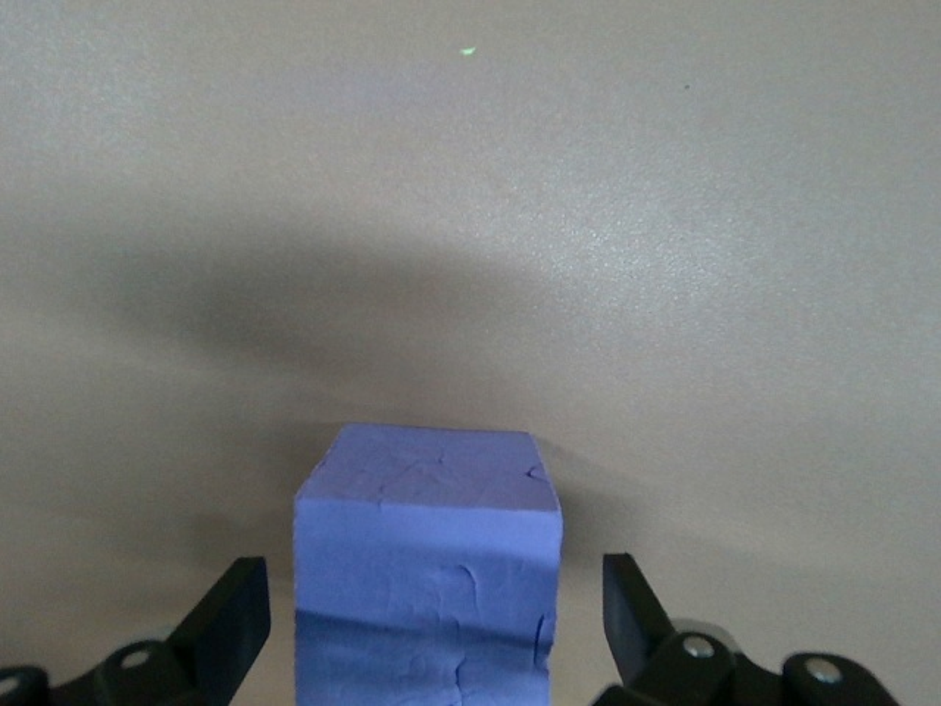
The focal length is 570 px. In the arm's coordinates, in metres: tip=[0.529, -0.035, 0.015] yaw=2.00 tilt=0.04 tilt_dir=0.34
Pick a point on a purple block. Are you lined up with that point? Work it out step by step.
Purple block: at (430, 528)
Going straight down, the gripper lands at: (436, 562)
Error right in the image: about 0.002 m
Error up in the image: about 0.029 m
Image right, in the arm's axes = (cos(yaw), sin(yaw)) = (cos(2.00), sin(2.00)) = (-0.416, 0.909)
Image up, in the arm's axes = (-sin(yaw), cos(yaw)) = (-0.909, -0.416)
Move = error right * image right + error up * image up = 0.002 * (-0.416, 0.909) + 0.029 * (-0.909, -0.416) = (-0.027, -0.010) m
Target = tip + move = (0.529, -0.035) + (-0.027, -0.010) = (0.502, -0.045) m
Distance to move = sqrt((-0.027)^2 + (-0.010)^2) = 0.029 m
Lined up (within 0.02 m)? 0.029 >= 0.02, so no
